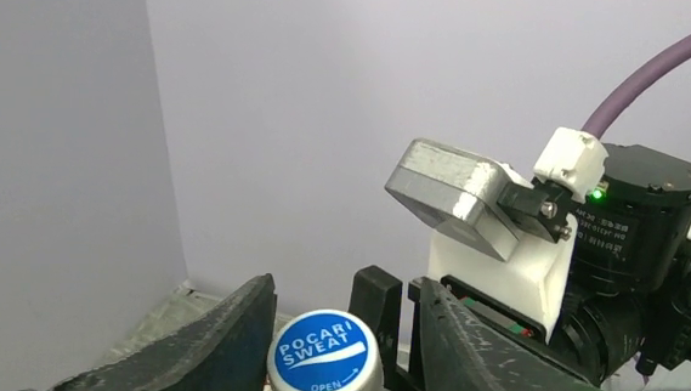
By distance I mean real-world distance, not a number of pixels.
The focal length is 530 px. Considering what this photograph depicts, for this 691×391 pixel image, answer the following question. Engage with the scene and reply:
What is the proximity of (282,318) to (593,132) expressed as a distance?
2.770 ft

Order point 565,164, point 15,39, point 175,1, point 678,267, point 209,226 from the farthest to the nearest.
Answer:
point 209,226, point 175,1, point 15,39, point 678,267, point 565,164

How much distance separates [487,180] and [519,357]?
0.09m

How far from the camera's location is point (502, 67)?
686mm

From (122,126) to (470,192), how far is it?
2.473 feet

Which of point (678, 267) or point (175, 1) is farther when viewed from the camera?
point (175, 1)

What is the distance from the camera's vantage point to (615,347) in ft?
0.78

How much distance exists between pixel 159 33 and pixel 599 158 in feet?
2.62

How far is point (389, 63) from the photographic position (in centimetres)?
73.5

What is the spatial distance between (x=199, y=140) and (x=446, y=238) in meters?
0.74

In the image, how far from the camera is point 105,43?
76.5cm

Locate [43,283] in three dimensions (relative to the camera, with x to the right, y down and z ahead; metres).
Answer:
(-0.410, 0.120, 0.721)

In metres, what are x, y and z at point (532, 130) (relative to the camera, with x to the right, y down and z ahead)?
(0.254, -0.088, 0.705)

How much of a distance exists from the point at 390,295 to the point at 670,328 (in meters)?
0.17

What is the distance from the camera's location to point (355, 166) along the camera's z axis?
818 millimetres

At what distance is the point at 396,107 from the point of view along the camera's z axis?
2.483ft

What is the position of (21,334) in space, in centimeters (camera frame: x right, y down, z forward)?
(-42.9, 18.5, 69.8)

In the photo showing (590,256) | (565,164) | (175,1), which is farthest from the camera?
(175,1)

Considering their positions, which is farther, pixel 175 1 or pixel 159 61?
pixel 159 61

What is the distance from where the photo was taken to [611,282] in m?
0.23

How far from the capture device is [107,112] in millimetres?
785

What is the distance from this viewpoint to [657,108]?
2.136 ft

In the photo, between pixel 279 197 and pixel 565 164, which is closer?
pixel 565 164
